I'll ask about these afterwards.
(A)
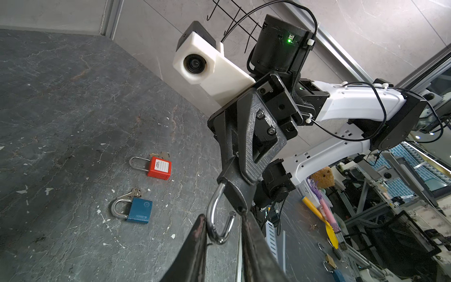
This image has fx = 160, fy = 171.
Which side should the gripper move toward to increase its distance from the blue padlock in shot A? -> right
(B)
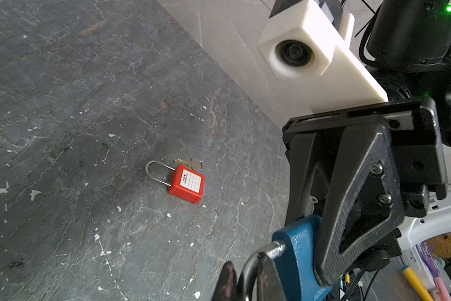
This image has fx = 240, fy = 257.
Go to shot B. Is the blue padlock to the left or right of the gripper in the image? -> right
